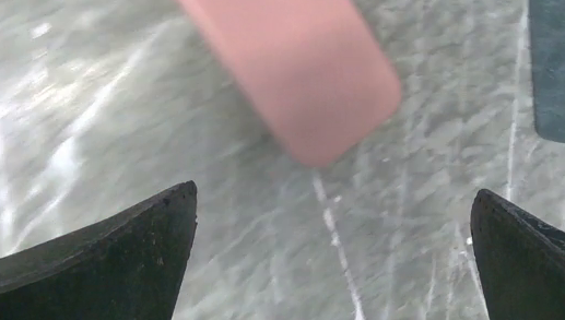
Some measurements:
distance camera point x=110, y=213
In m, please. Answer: 0.247
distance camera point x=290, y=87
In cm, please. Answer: 22.5
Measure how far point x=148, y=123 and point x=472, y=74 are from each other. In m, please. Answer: 0.189
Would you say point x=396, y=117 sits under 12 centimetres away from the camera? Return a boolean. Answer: False
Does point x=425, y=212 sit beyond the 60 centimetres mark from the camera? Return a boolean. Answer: False
